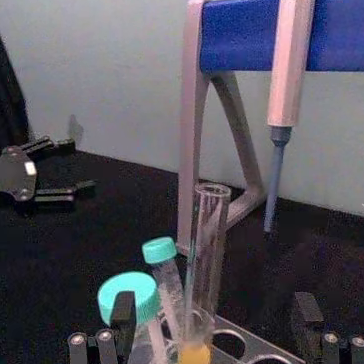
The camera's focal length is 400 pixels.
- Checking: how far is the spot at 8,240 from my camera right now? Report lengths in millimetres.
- Roughly 560 mm from the viewpoint.
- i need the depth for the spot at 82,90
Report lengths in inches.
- Its depth is about 31.7 in.
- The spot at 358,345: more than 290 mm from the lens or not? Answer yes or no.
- no
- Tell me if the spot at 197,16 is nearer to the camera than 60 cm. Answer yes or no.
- yes
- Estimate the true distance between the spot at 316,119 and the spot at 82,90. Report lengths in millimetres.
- About 504 mm.
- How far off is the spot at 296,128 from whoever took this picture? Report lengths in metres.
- 0.500 m.
